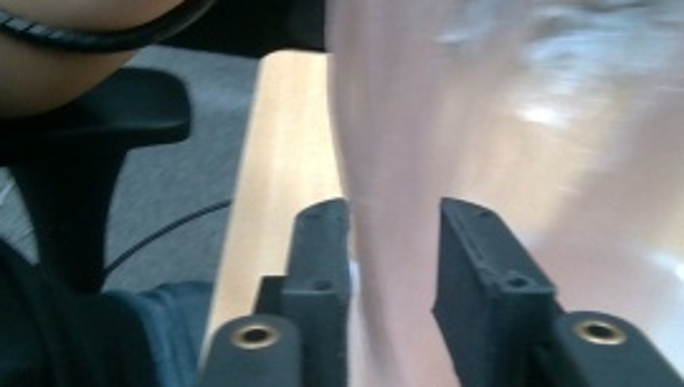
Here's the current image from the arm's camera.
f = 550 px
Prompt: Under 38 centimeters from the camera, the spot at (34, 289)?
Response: Yes

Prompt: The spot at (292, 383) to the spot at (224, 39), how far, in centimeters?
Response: About 146.4 centimeters

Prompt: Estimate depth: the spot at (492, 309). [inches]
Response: About 2.9 inches

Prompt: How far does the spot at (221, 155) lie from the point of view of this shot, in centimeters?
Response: About 139.3 centimeters

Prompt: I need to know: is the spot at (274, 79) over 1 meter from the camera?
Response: No

